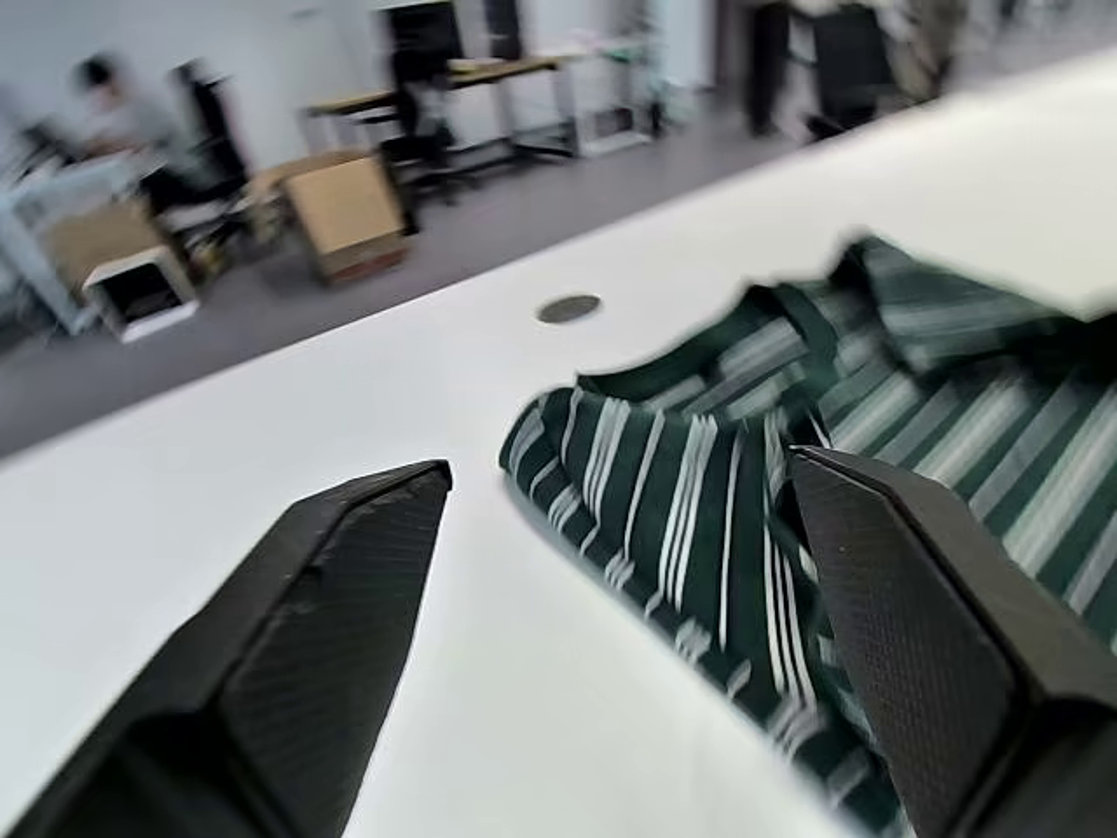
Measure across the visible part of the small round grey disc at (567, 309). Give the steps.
Actual size: about 5.3 cm
Edges: (538, 318), (599, 300)
Apparent size = sqrt((599 - 538)^2 + (318 - 300)^2) = 64 px
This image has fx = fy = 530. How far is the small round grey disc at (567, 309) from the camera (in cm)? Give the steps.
Distance from the camera = focal length * actual size / apparent size = 530 * 5.3 / 64 = 43.9 cm
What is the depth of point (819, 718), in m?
0.168
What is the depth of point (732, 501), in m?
0.238
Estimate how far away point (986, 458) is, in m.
0.241
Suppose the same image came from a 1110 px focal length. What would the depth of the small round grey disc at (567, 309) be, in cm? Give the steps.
Distance from the camera = focal length * actual size / apparent size = 1110 * 5.3 / 64 = 91.9 cm
